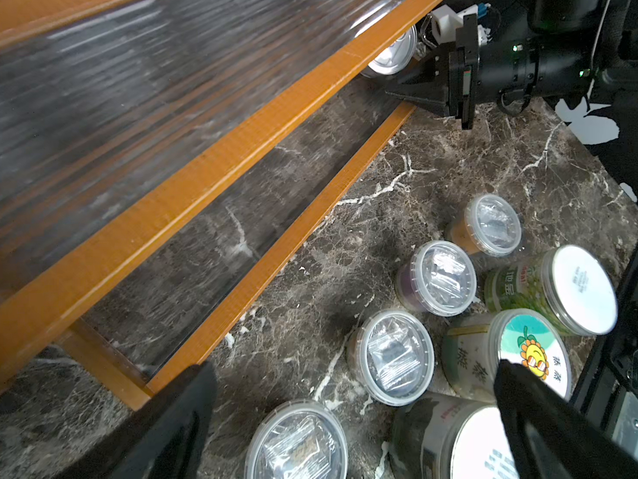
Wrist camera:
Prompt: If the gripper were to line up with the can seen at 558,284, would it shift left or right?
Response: right

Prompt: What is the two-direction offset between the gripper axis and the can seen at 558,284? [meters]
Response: 0.201 meters to the right, then 0.103 meters down

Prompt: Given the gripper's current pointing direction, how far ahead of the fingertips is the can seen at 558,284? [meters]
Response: 0.164 meters

